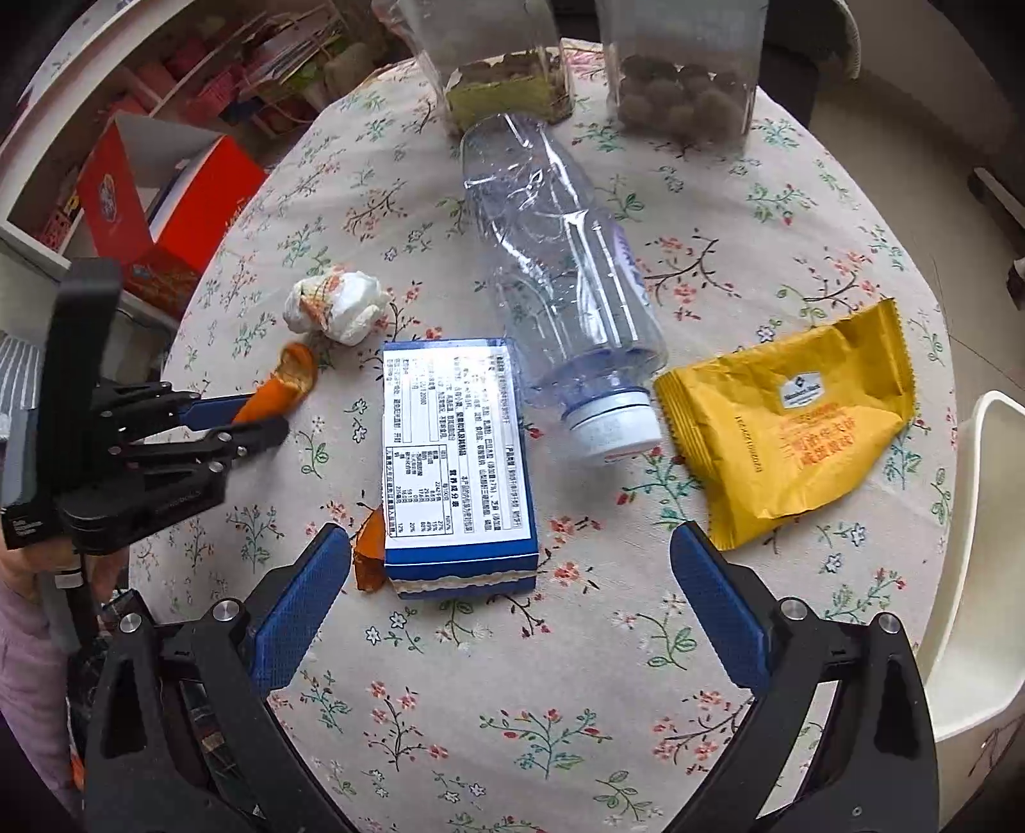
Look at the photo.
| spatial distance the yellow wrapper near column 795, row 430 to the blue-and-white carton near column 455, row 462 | 0.140 meters |
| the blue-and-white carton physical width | 0.055 meters |
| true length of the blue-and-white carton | 0.104 meters |
